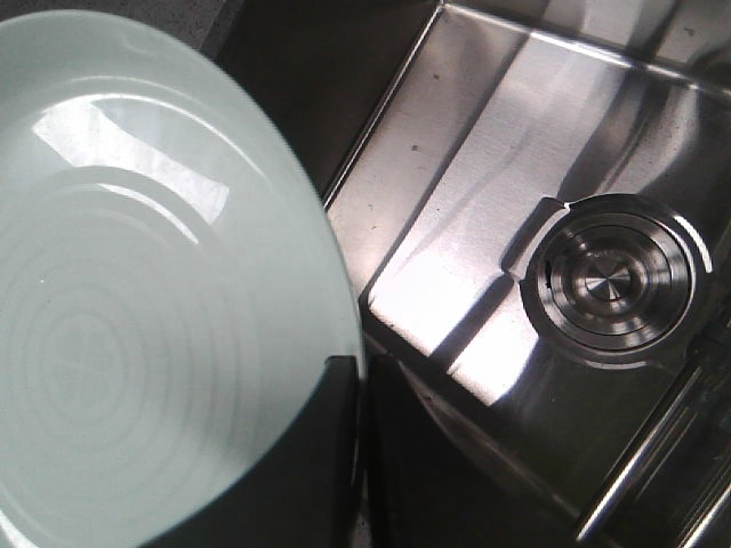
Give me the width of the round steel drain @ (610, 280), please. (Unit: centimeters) I'd estimate 12cm.
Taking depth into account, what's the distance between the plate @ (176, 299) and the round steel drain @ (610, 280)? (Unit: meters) Approximately 0.39m.
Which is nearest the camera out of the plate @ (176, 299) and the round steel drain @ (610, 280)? the plate
